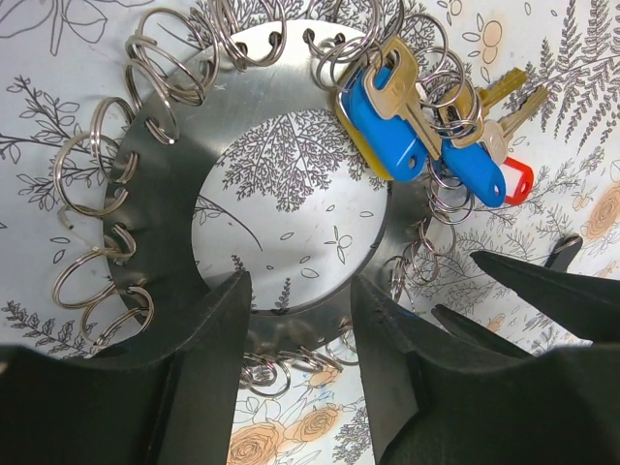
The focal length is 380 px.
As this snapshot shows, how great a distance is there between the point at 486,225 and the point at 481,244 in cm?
1.3

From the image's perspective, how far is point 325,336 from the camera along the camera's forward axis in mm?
187

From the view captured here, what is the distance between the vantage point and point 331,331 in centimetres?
18.8

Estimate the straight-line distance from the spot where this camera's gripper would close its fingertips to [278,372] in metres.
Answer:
0.061

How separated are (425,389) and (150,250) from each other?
0.330ft

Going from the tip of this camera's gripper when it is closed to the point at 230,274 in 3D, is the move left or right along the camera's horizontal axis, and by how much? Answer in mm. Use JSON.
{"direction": "left", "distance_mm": 27}

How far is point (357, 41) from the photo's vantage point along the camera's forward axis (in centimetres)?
12.9

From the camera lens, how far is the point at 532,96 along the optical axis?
0.181 meters

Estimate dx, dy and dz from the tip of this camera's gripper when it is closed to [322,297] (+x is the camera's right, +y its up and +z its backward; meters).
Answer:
(0.010, -0.011, -0.027)

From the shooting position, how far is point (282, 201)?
0.144 m

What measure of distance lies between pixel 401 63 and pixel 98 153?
0.099 metres

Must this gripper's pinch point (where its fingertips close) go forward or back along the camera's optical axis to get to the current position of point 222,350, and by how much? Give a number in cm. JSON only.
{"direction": "back", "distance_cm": 4.9}

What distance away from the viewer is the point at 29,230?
0.357 feet

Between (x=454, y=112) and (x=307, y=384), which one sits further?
(x=307, y=384)

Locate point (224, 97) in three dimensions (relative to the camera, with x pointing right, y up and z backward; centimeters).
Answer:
(-2.4, 4.3, -11.8)

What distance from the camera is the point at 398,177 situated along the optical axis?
0.490 ft

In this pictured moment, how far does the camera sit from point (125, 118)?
0.108 metres

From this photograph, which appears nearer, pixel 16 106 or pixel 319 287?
pixel 16 106

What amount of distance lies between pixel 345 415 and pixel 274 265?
0.126m

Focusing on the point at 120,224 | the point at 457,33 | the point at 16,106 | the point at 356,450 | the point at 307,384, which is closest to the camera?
the point at 16,106

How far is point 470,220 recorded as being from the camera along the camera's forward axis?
0.202 meters

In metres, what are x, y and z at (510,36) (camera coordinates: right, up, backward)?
(0.088, 0.085, -0.160)

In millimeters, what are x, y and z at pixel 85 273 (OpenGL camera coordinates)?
(-70, -12, -122)

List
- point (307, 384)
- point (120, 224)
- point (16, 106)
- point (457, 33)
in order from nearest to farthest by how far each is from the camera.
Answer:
point (16, 106) < point (120, 224) < point (457, 33) < point (307, 384)

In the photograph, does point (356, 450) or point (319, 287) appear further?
point (356, 450)

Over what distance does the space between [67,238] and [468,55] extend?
0.535ft

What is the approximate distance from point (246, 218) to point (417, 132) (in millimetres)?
72
